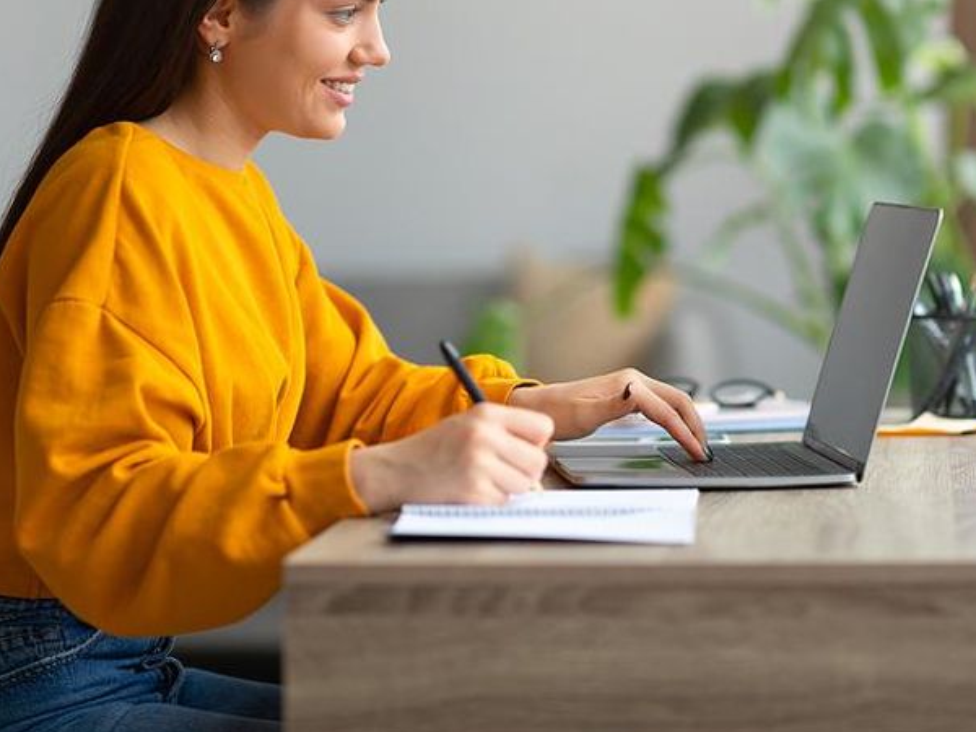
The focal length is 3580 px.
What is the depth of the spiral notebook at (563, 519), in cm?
263.3
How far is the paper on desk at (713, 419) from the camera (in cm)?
328.2
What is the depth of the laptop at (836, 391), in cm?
293.4
